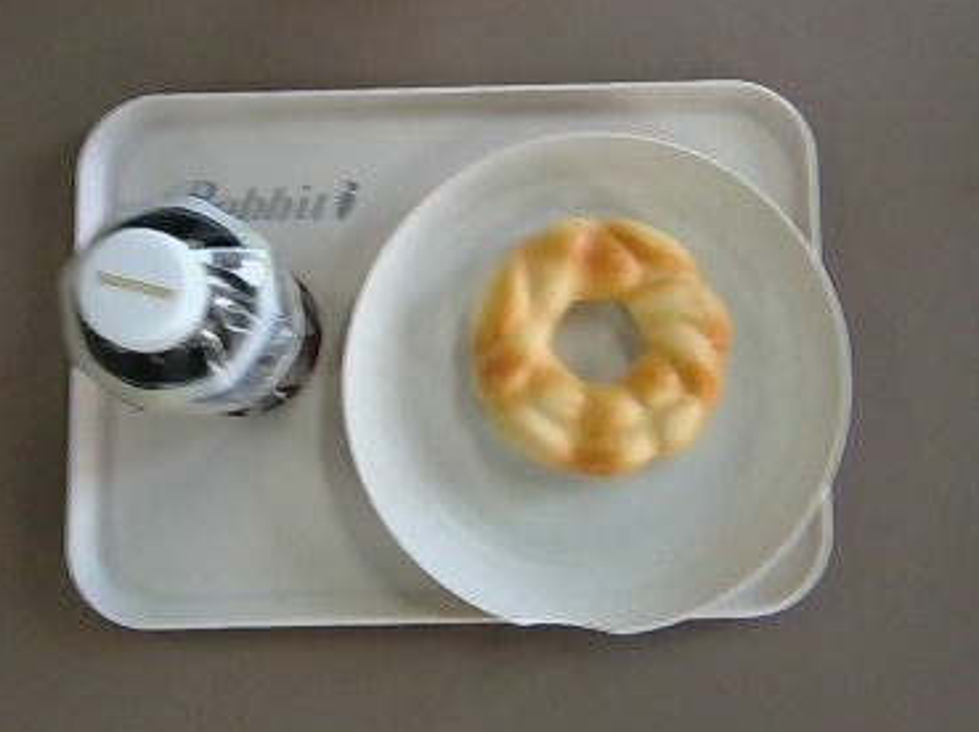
Query: I'm about to grab the white cap @ [141, 290]. How wide is it? Report lengths in mm. Digits only.
Result: 38
Query: At what distance from the camera does the white cap @ [141, 290] appear? Report lengths in mm. Digits only.
Result: 356
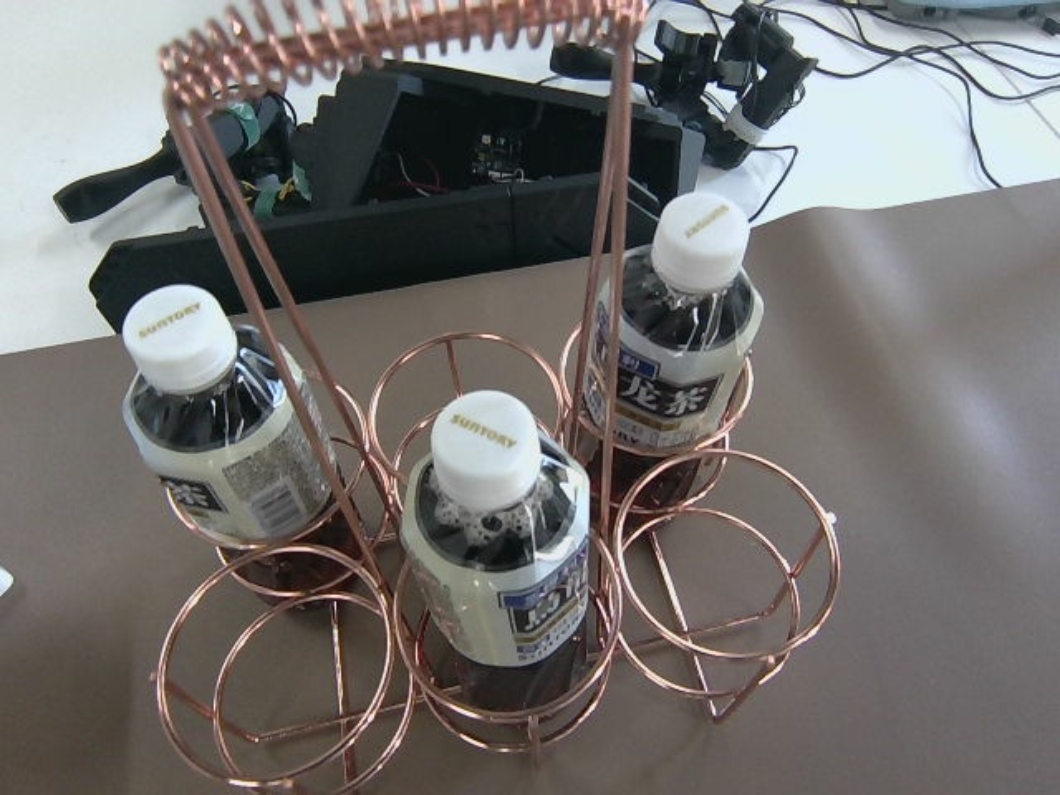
Query: At what distance from the camera does the white cap @ [178, 335] appear? Report lengths in mm. Digits only.
Result: 239
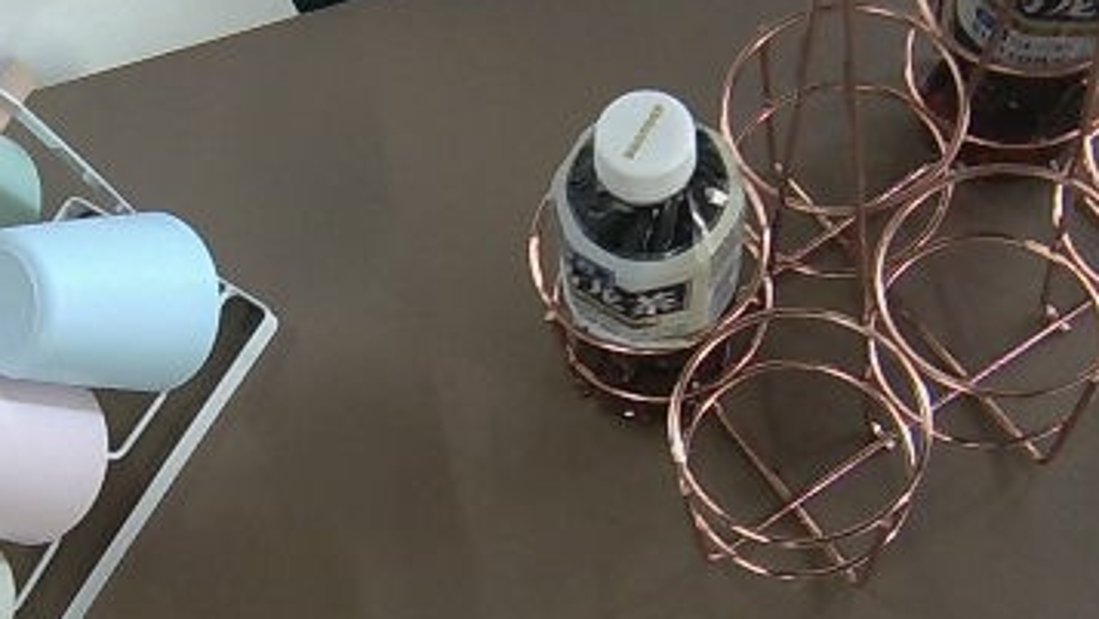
Query: At what distance from the camera does the white cap @ [644, 137] appear? Report lengths in mm. Digits only.
Result: 464
